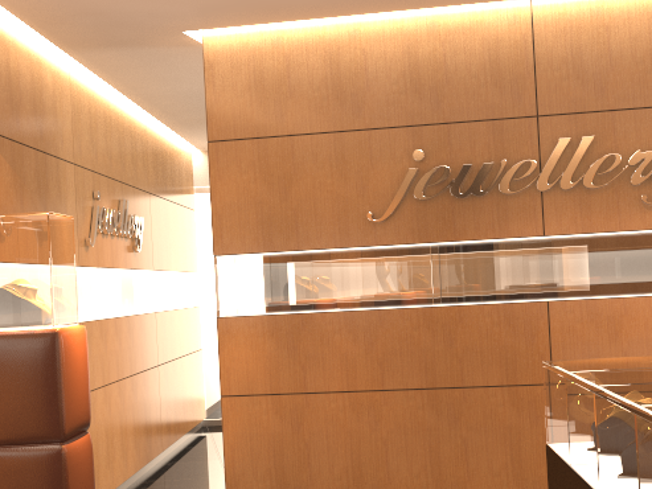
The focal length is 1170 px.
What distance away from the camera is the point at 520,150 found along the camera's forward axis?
7255mm

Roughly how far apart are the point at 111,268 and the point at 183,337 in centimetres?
330

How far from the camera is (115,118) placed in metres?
10.1

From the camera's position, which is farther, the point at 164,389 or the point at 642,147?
the point at 164,389

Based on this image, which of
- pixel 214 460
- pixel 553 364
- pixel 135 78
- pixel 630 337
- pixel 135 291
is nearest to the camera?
pixel 553 364

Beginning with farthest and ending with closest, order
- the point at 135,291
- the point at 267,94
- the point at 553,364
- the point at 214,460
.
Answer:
the point at 214,460
the point at 135,291
the point at 267,94
the point at 553,364

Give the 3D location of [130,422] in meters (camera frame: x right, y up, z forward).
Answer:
(-1.65, -1.50, 9.98)

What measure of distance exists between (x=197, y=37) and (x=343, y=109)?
1.20m

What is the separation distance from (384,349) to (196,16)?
2376mm

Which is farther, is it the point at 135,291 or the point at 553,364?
the point at 135,291

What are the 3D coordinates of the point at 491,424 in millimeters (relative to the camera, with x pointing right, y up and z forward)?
(1032, -1127, 7259)

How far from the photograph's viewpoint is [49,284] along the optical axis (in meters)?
5.08

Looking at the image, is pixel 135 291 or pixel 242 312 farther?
pixel 135 291

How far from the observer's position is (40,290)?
200 inches

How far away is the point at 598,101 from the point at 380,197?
1482 millimetres

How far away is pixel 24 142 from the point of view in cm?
744

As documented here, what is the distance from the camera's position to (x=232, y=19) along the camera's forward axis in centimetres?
738

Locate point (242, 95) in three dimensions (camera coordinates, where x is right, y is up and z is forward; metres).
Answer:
(-0.54, 0.97, 7.68)

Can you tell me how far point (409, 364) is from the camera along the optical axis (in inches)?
291

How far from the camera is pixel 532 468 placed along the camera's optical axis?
720 centimetres

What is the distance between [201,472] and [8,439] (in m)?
5.66

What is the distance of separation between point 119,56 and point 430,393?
3.26 m

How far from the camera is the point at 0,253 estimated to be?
509cm
